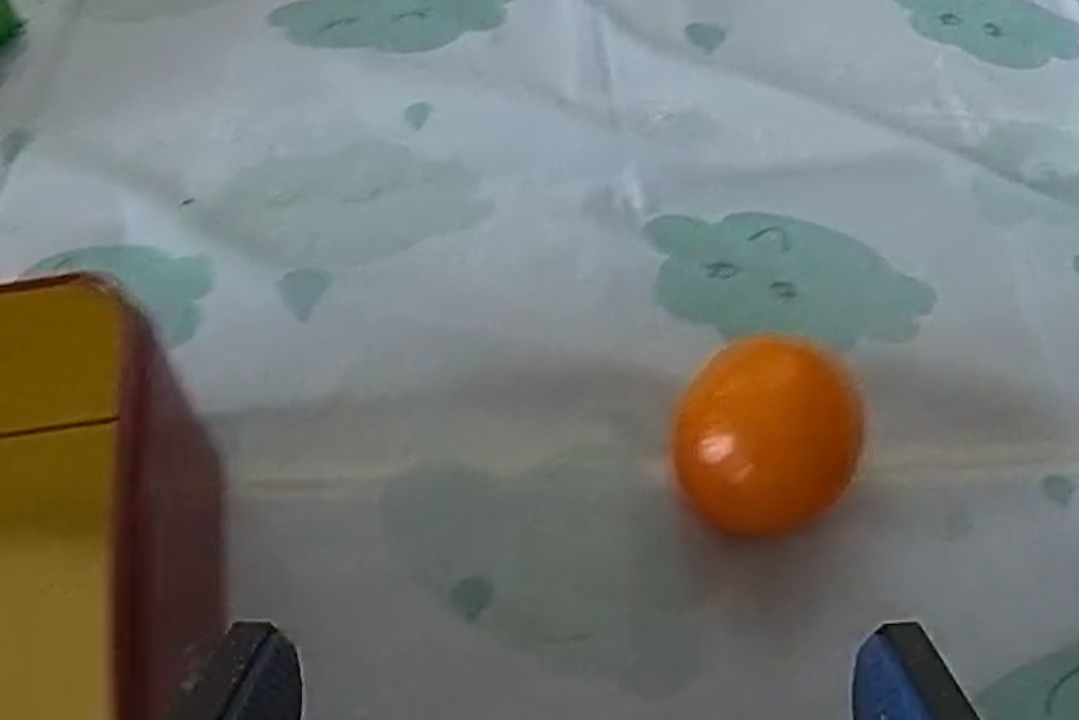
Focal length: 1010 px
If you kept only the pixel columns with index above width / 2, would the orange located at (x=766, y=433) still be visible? Yes.
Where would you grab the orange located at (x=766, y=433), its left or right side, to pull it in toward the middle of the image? Left.
